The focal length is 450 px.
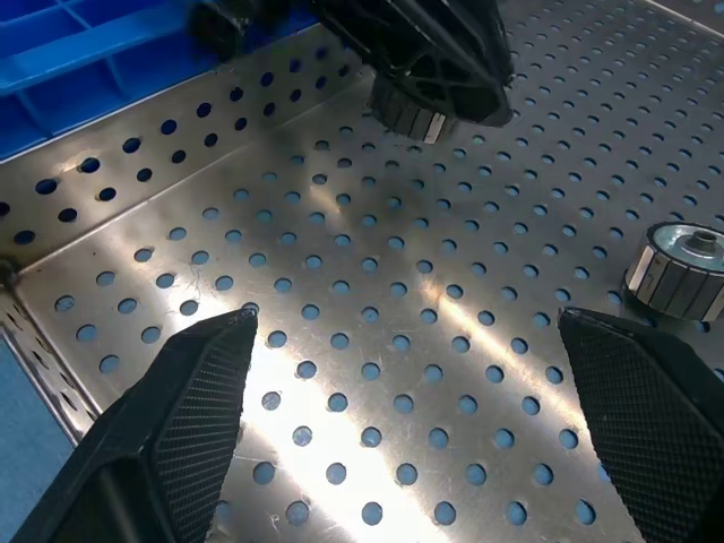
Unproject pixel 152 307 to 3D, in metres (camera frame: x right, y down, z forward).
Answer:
(-0.077, 0.013, 0.168)

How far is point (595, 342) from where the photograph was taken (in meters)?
0.088

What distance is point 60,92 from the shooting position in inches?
5.84

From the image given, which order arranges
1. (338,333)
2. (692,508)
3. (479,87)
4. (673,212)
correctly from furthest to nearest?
(673,212) → (338,333) → (479,87) → (692,508)

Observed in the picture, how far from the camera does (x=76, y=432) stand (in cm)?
10.3

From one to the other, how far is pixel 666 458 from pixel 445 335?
107 millimetres

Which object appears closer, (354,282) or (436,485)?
(436,485)

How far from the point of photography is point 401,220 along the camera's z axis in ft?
0.660

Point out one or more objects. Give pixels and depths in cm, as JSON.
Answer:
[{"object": "held roller", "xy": [408, 118], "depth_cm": 17.1}]

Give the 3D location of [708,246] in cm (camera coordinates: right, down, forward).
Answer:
(13.5, -1.0, 16.9)

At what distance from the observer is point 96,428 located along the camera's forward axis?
0.061 metres

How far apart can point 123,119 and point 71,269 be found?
0.202 ft

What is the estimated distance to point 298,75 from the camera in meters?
0.214

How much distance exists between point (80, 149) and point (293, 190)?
0.276 ft

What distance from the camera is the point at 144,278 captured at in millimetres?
174

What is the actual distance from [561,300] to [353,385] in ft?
0.315

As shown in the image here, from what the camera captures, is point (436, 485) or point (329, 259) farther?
point (329, 259)

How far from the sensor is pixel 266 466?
14.3 cm
